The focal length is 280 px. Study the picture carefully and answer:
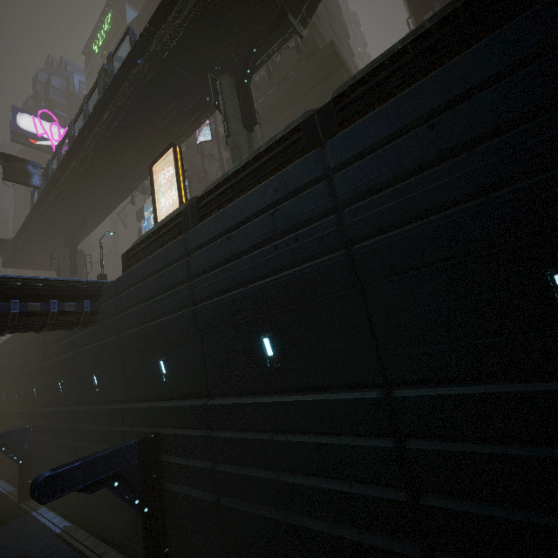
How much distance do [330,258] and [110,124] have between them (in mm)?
19629

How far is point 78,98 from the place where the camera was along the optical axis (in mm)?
71125

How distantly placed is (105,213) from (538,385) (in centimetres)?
3322

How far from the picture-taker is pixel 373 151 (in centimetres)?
636

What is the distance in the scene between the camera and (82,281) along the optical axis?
13672 millimetres

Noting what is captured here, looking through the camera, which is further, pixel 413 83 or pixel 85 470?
pixel 85 470

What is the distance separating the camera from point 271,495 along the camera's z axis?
7.25 m

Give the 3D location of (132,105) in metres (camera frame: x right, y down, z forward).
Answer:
(-9.11, -10.80, 17.41)

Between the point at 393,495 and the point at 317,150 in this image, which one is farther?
the point at 317,150

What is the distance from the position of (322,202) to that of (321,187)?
38cm

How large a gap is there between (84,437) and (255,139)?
720 inches

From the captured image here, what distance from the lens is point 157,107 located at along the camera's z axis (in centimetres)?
1784

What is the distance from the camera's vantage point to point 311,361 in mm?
7039

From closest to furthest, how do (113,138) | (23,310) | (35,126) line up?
(23,310)
(113,138)
(35,126)

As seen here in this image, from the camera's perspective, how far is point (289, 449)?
7023 mm

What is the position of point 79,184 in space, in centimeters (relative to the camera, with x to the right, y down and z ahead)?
(-1670, -793, 2339)

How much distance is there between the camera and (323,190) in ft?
22.7

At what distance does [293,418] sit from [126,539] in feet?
37.4

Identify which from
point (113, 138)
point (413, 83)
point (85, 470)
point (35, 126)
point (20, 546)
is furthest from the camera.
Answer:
point (35, 126)

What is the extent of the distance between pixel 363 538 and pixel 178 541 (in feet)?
25.1

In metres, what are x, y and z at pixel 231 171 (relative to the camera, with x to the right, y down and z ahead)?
(-1.72, -3.89, 10.07)

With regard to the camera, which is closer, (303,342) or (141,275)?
(303,342)

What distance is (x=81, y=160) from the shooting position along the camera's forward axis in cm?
2116
